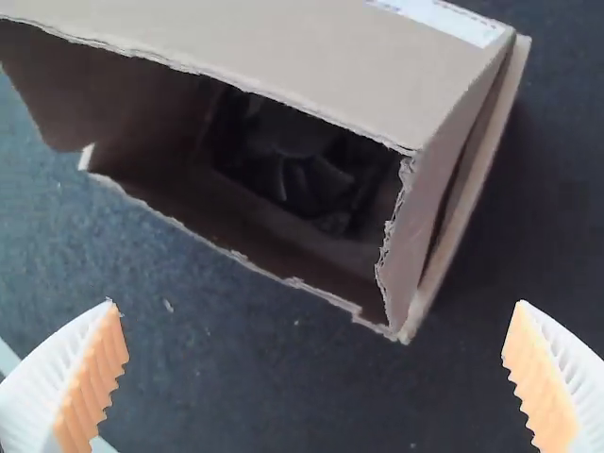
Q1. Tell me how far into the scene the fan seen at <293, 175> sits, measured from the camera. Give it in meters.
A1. It's 0.27 meters away.

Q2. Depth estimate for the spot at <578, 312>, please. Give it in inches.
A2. 10 inches.

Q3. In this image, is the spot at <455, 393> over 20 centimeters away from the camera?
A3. yes

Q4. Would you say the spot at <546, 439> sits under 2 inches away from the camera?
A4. no

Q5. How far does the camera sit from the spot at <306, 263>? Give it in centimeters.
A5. That's 25 centimeters.

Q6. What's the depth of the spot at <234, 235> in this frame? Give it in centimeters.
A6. Looks like 24 centimeters.

